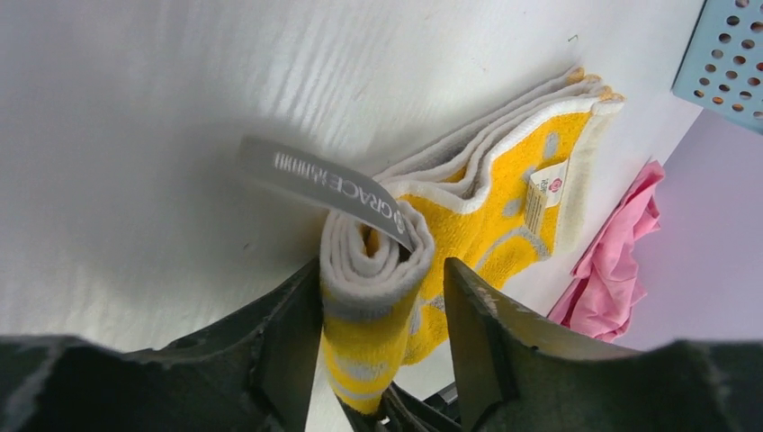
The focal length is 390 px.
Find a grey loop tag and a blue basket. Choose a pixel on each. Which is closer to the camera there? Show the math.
Grey loop tag: at (282, 166), depth ≈ 10.5 cm
Blue basket: at (719, 80), depth ≈ 32.2 cm
Compare the depths: 10.5 < 32.2
Closer: grey loop tag
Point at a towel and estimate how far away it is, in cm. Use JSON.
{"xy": [456, 184], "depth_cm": 15.2}
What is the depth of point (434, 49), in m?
0.130
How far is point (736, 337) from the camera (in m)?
0.568
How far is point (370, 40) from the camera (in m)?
0.111
